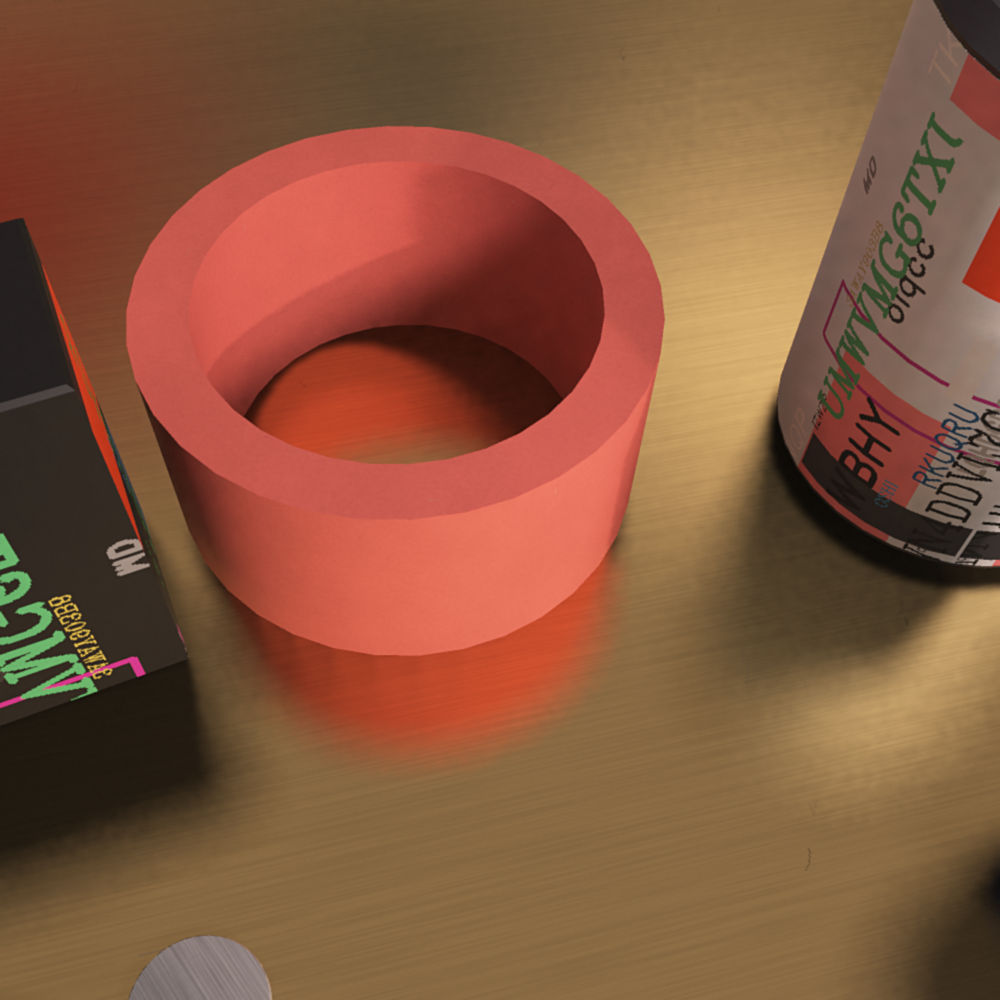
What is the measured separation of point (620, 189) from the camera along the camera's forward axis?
0.992 feet

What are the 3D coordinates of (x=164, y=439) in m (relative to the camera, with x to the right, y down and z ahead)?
(-0.058, -0.010, 0.199)

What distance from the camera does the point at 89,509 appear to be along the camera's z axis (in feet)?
0.577

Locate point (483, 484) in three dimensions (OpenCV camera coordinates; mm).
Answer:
(-3, -3, 189)

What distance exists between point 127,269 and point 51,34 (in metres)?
0.101

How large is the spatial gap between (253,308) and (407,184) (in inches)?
1.63

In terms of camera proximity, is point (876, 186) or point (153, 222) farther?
point (153, 222)

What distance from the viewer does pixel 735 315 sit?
27.8cm

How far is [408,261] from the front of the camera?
25.6 centimetres

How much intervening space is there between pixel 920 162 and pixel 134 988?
18.2 centimetres

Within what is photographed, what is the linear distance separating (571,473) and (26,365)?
85 mm

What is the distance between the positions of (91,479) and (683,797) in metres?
0.117

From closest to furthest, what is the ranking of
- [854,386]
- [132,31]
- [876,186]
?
1. [876,186]
2. [854,386]
3. [132,31]

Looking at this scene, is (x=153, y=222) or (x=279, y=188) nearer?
(x=279, y=188)

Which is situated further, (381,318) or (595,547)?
(381,318)

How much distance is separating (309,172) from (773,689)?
13.7cm

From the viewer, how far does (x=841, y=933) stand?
0.647 feet

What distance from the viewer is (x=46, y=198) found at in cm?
29.4

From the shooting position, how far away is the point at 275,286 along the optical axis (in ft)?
0.804

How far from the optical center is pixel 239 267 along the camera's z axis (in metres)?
0.231

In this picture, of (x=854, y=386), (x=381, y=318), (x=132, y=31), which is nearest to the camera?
(x=854, y=386)

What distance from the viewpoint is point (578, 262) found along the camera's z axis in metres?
0.227

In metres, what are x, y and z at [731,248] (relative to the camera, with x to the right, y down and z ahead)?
(0.058, -0.063, 0.291)
